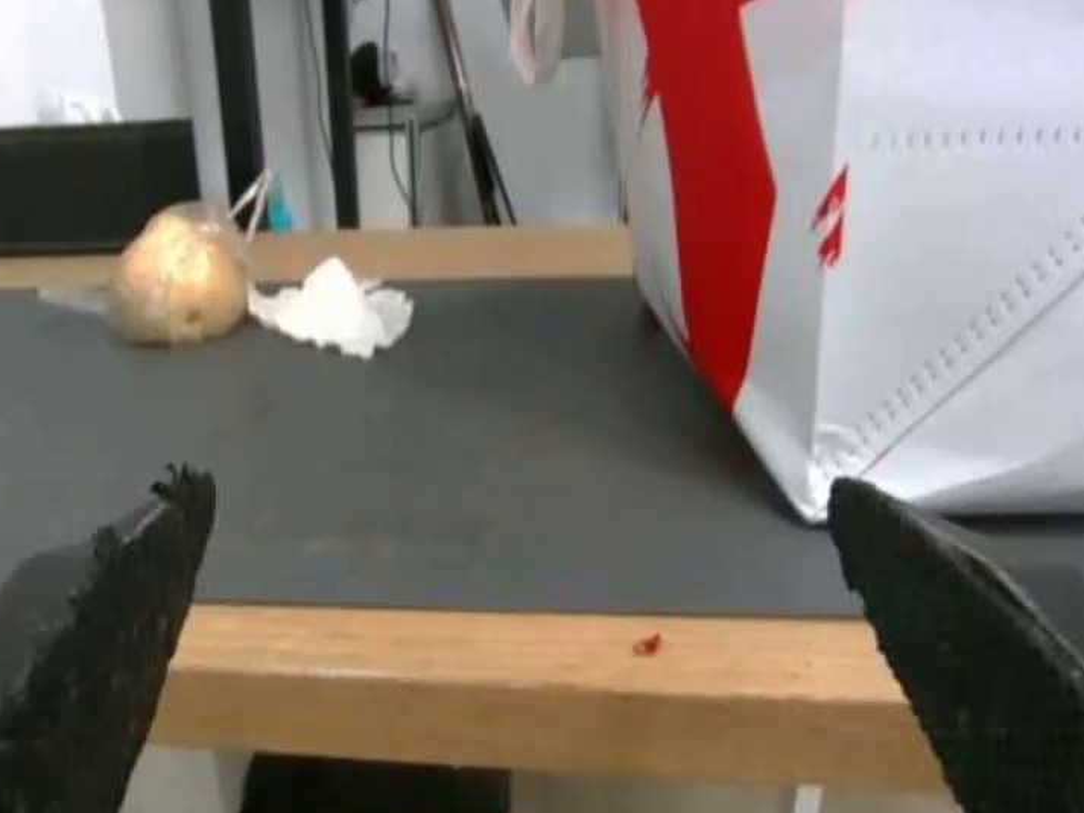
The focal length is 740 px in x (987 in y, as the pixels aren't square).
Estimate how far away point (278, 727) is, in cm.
23.5
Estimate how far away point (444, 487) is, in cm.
31.7
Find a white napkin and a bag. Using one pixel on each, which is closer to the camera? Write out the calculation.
White napkin: pixel (342, 312), depth ≈ 48.6 cm
Bag: pixel (905, 164), depth ≈ 23.0 cm
Comparison: 23.0 < 48.6
Answer: bag
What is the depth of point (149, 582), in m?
0.106
